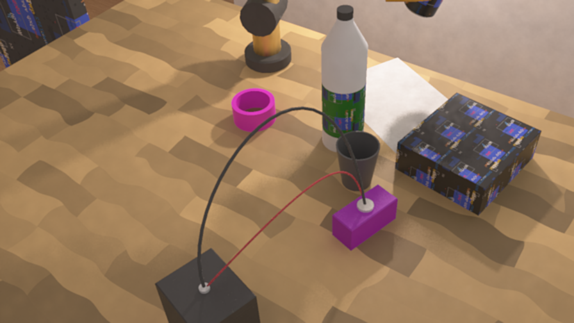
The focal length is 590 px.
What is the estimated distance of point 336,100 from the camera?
1.152 meters

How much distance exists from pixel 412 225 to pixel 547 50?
795 mm

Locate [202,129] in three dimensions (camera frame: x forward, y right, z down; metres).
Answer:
(1.321, -0.188, -0.071)

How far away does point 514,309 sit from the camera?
957 millimetres

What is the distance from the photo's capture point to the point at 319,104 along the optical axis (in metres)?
1.364

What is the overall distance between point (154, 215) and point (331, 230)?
34.1 cm

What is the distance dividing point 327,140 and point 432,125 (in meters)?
0.215

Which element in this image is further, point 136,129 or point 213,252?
point 136,129

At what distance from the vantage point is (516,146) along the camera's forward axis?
112.4 centimetres

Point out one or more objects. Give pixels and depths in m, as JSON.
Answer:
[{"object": "cup", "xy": [360, 150], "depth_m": 1.169}, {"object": "bottle", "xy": [343, 77], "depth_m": 1.110}, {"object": "box", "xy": [466, 152], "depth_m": 1.119}]

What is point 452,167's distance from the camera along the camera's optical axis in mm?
1092

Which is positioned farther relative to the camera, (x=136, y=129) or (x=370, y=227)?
(x=136, y=129)

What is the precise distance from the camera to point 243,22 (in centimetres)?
138.8

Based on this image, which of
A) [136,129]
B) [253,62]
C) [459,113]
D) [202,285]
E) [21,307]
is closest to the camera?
[202,285]

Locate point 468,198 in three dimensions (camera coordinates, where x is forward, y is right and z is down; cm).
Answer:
(109.3, 33.5, 6.8)

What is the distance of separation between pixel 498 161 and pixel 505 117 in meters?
0.134

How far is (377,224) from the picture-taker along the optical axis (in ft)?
3.506

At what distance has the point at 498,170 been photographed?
108.0 centimetres
